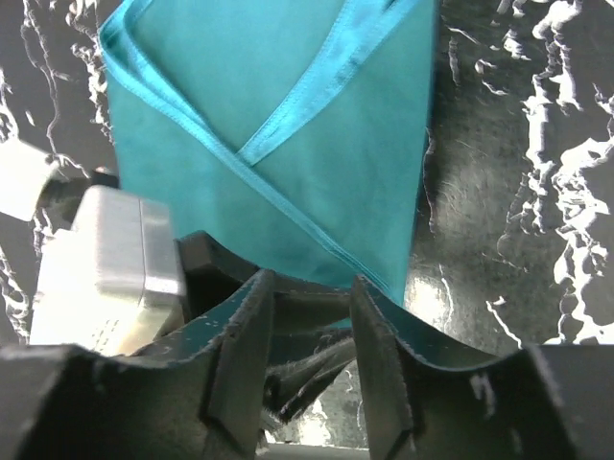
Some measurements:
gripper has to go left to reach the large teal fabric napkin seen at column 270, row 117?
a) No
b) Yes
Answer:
b
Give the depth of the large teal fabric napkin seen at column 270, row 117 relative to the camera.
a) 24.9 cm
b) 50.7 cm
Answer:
a
